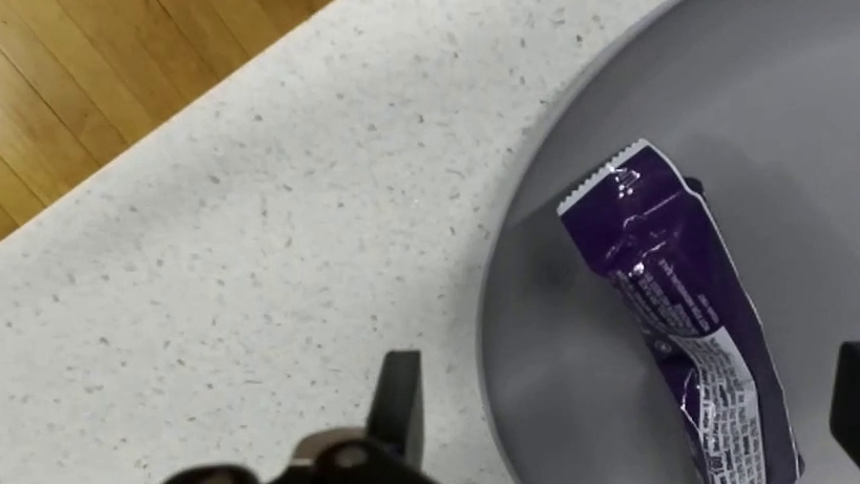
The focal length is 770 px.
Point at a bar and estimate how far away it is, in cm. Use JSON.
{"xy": [689, 342], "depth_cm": 24.0}
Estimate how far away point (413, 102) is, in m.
0.241
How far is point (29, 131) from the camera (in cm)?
113.8
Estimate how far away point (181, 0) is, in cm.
104.9
